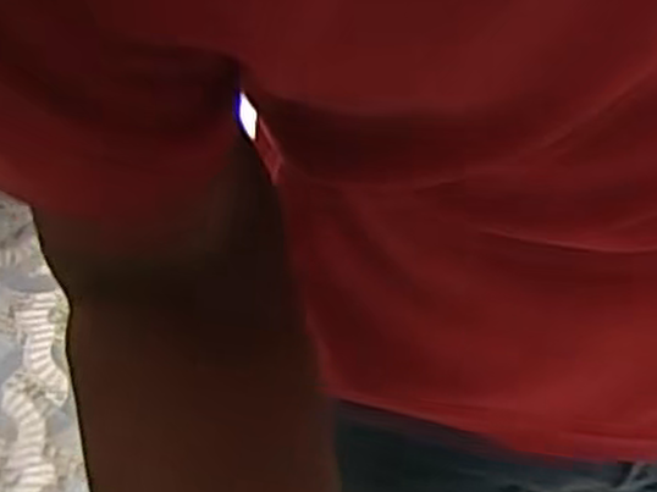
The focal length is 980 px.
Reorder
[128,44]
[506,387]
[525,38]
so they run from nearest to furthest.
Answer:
1. [525,38]
2. [128,44]
3. [506,387]

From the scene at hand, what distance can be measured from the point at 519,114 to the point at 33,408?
1296mm

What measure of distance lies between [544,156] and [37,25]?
0.15 m

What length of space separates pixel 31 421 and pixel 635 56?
4.342ft

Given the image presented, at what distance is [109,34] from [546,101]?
0.406 feet

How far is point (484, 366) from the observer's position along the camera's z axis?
44.7 centimetres

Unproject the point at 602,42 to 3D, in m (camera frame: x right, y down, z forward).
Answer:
(0.069, -0.052, 0.250)

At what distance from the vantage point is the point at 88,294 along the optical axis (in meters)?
0.38

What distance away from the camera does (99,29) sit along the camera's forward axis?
26.8 centimetres

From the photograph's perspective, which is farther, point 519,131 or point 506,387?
point 506,387

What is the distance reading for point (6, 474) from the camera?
138.8 centimetres

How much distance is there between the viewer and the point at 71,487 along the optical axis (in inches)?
54.34

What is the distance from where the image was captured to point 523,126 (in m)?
0.28

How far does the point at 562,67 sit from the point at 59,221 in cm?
19.3

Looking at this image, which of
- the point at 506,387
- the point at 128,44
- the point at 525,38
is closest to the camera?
the point at 525,38

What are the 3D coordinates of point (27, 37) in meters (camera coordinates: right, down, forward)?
(-0.086, -0.059, 0.269)

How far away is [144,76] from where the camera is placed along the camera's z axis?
28.5 centimetres

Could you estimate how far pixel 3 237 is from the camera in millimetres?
1647

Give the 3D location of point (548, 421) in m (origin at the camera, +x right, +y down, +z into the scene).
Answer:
(0.102, 0.081, 0.472)

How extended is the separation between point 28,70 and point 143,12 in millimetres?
44

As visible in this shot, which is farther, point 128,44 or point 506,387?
point 506,387

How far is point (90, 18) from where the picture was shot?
0.27m
